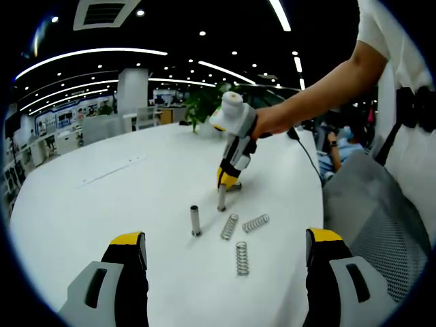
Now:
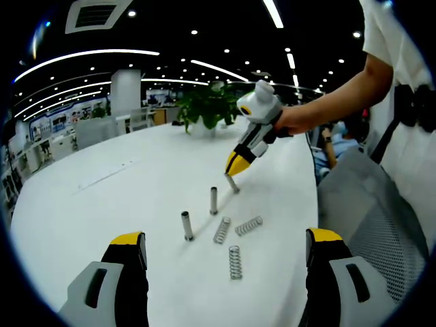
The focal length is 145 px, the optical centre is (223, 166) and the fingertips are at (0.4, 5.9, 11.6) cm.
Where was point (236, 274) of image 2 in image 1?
[243, 270]
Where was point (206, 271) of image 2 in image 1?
[212, 267]
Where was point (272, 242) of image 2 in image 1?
[277, 239]
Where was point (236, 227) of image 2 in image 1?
[244, 223]
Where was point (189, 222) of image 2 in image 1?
[198, 216]
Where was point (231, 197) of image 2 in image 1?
[239, 195]
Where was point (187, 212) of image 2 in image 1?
[196, 206]
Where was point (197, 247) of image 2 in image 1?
[204, 243]
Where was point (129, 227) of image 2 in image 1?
[133, 223]
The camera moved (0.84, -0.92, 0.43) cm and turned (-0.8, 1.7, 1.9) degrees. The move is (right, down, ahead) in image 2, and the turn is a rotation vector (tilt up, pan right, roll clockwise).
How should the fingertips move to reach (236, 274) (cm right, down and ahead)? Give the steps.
In image 1: (243, 270)
Lens distortion: too large to triangulate
Estimated depth ≈ 15.7 cm
Right of the camera ≈ 1.8 cm
Down from the camera ≈ 14.7 cm
From the fingertips = (right, down, depth) - fingertips = (1.8, 14.7, 15.7) - (0.4, 5.9, 11.6) = (1.4, 8.8, 4.1) cm
If I closed now, would that point be between the fingertips? no
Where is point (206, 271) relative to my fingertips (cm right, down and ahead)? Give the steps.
In image 1: (212, 267)
Lens distortion: too large to triangulate
Estimated depth ≈ 16.2 cm
Right of the camera ≈ -2.4 cm
Down from the camera ≈ 14.6 cm
From the fingertips = (right, down, depth) - fingertips = (-2.4, 14.6, 16.2) - (0.4, 5.9, 11.6) = (-2.8, 8.7, 4.6) cm
If I closed now, would that point be between the fingertips? no
